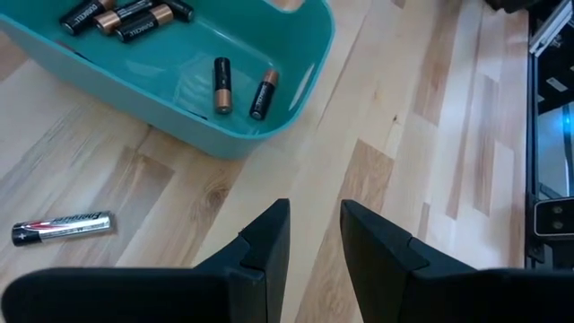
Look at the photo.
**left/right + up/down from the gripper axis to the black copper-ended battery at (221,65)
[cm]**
Left: 6.8 centimetres, up: 5.0 centimetres.

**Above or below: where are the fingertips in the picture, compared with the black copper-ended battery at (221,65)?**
Below.

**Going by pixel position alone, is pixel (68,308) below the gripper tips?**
Yes.

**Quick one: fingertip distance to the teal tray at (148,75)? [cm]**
19.7 centimetres.

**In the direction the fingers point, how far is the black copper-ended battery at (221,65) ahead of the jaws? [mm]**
164 millimetres.

